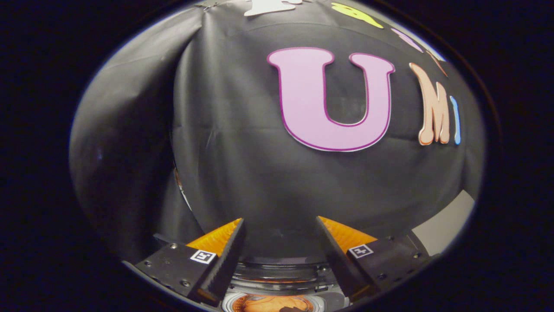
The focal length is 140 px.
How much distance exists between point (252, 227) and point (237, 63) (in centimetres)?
50.3

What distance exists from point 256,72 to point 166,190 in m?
0.38

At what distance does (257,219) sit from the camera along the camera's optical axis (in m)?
0.37

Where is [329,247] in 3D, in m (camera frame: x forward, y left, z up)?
(0.086, -0.038, -0.076)

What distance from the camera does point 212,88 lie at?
0.25 m

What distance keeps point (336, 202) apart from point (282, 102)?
0.32 meters

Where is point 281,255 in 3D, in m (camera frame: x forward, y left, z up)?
(0.367, -0.004, -0.349)

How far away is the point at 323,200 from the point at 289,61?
16.19 inches

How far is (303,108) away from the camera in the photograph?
296 mm

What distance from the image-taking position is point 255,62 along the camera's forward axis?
0.25 meters

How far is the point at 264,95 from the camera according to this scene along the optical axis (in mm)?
294

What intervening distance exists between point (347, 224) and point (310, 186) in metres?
0.20

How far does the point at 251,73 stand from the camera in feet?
0.87

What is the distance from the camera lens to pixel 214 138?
0.963 feet

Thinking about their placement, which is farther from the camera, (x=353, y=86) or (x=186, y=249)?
(x=353, y=86)

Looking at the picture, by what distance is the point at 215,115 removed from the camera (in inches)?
11.08

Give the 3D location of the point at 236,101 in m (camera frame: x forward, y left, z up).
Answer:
(0.289, 0.101, 0.160)

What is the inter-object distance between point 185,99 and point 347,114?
35.7 centimetres

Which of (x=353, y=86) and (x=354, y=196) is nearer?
(x=353, y=86)

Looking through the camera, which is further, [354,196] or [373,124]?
[354,196]

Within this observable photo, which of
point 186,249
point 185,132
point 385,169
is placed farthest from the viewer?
point 385,169

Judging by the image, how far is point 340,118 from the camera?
293mm

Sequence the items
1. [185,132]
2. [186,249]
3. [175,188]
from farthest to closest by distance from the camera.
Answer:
[175,188] > [185,132] > [186,249]
